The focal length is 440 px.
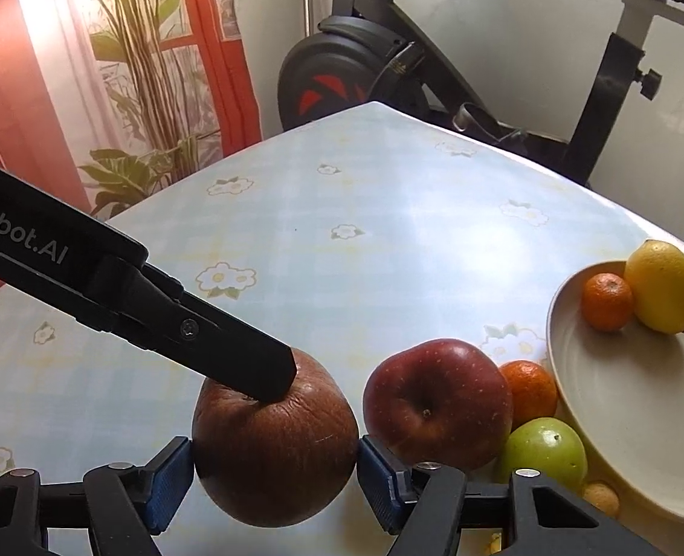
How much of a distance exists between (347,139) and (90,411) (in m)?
0.403

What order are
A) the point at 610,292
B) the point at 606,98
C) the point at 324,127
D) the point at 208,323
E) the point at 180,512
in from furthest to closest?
the point at 606,98 > the point at 324,127 > the point at 610,292 > the point at 180,512 > the point at 208,323

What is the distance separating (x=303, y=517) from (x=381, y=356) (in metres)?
0.150

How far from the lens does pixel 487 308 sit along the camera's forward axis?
292mm

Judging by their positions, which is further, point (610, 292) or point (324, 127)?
point (324, 127)

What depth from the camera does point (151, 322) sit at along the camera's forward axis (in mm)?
98

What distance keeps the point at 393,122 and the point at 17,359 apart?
1.621 feet

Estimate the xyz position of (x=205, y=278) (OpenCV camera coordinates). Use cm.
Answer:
(-10.2, -0.1, 32.9)

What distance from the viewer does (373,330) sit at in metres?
0.281

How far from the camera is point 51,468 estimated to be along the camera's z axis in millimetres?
204

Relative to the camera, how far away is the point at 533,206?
0.393 meters

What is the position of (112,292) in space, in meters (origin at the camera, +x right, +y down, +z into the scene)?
(-0.044, 0.002, 0.080)

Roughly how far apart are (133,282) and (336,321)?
0.209m

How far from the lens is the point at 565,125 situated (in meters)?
0.976

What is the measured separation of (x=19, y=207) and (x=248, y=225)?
0.315m

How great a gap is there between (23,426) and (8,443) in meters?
0.016

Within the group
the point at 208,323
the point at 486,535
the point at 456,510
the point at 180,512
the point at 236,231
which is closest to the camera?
the point at 456,510

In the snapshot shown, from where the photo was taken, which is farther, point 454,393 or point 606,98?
point 606,98

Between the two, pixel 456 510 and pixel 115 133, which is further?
pixel 115 133

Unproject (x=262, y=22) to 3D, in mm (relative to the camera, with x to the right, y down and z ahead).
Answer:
(-196, -738, 1128)

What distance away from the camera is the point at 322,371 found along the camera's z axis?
13.7 centimetres

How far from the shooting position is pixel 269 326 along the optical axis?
28.6cm

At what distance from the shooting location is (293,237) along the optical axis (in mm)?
362
